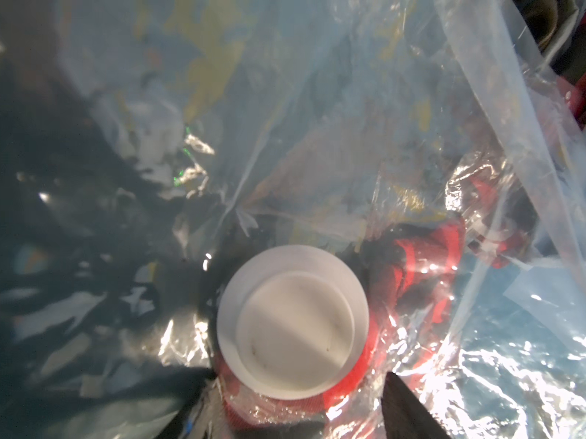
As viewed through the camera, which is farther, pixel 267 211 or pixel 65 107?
pixel 267 211

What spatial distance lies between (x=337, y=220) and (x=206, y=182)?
2.03 inches

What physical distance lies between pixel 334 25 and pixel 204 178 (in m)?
0.064

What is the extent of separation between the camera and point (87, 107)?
0.063 metres

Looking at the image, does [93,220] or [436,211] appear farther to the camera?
[436,211]

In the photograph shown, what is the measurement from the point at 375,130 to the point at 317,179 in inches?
1.31

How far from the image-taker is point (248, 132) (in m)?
0.080

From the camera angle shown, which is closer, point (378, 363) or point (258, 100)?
point (258, 100)

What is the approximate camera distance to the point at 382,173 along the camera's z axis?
0.349ft

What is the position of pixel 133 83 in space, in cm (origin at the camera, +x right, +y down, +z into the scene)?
(-4.1, -3.3, 6.6)

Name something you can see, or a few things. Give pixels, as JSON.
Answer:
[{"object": "white valve disc", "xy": [293, 323]}]

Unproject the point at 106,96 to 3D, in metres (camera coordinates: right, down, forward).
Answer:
(-0.046, -0.029, 0.064)

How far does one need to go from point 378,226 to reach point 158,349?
98 mm

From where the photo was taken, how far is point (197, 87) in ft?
0.236

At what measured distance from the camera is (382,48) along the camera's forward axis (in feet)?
0.319

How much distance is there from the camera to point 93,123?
64mm

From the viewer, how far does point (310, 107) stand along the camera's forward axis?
0.085 m

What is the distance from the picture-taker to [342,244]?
10.4cm
